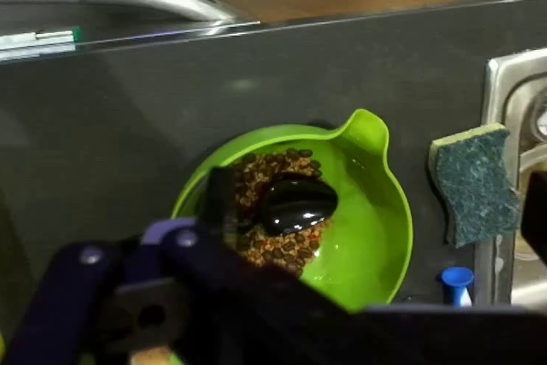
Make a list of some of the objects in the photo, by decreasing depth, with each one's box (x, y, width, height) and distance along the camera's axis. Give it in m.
blue plastic cap: [439, 267, 35, 20], 0.541 m
green sponge: [428, 123, 92, 124], 0.491 m
green mixing bowl: [172, 109, 241, 202], 0.460 m
black shiny spoon: [255, 173, 83, 63], 0.436 m

